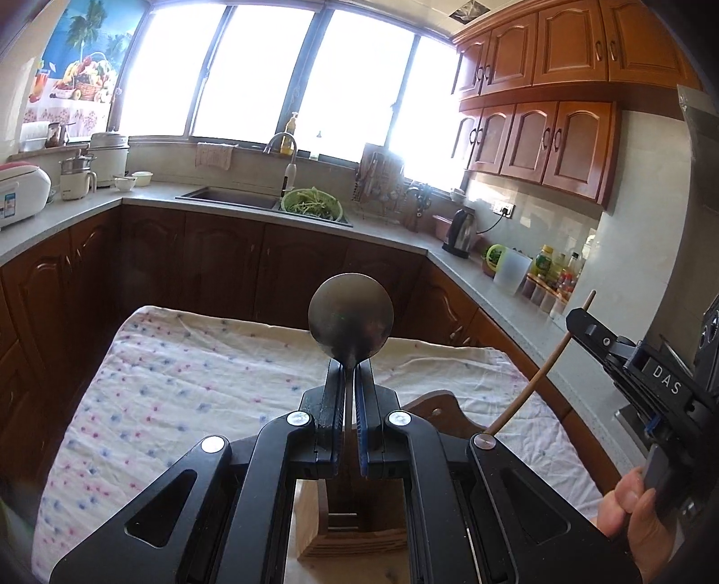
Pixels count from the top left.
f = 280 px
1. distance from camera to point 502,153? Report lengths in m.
1.1m
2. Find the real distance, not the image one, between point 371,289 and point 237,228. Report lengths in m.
1.1m
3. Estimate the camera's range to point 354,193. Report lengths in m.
1.4m
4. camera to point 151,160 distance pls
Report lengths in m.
1.3m
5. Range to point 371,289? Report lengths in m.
0.1m
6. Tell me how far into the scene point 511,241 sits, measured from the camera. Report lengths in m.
1.3m
